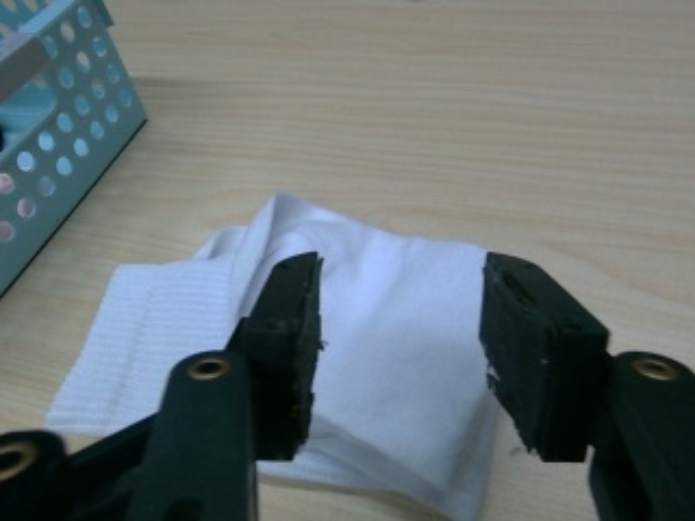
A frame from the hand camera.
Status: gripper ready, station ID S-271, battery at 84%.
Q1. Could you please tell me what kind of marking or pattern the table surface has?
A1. Light wood grain

Q2. Could you estimate how far the white cloth near [378, 326] is from the camera? Report lengths in centimeters. Reply in plain English.
A2. The white cloth near [378, 326] is at a depth of 18.6 centimetres.

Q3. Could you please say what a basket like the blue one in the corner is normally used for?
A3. It is normally used for holding and storing small items.

Q4. How far off is the spot at [422, 109] from whoever took this picture? Report lengths in centimeters. Reply in plain English.
A4. The picture puts the spot at [422, 109] at a depth of 27.4 centimetres.

Q5. Relative to the camera, is the spot at [324, 461] nearer than the spot at [144, 396]? Return a boolean.
A5. true

Q6. What is the true 3D distance from the white cloth near [378, 326] to the spot at [324, 461]? Report lengths in centimeters. Reply in plain English.
A6. The vector from the white cloth near [378, 326] to the spot at [324, 461] has a length of 5.4 centimetres.

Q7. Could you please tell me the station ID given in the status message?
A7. S-271

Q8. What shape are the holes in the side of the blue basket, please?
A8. Round

